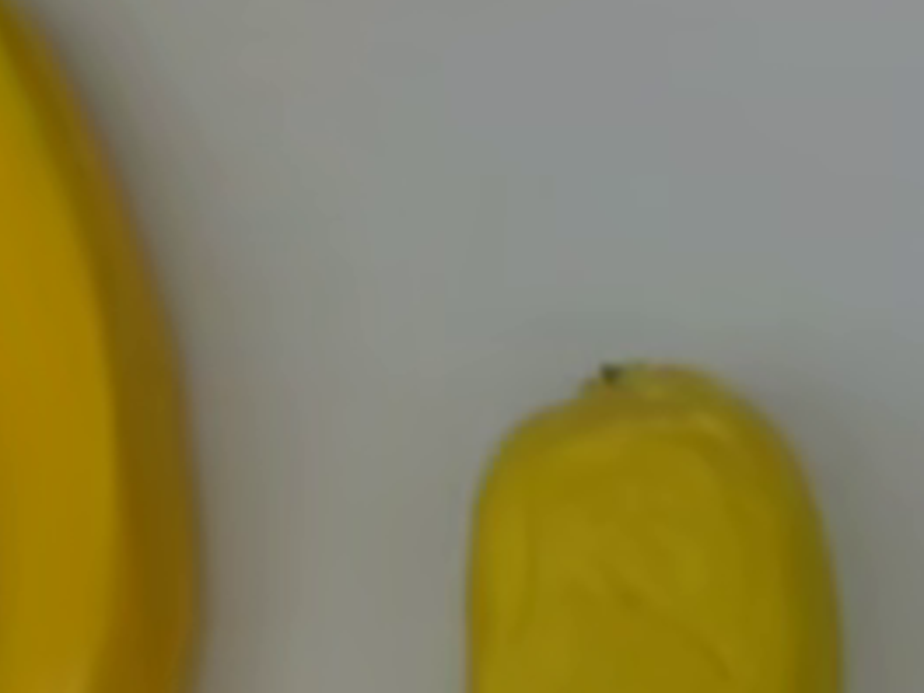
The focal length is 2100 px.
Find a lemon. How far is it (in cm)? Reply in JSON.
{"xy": [656, 642], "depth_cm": 30.7}
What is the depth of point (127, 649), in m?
0.34
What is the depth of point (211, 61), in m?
0.40
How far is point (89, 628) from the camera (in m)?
0.34
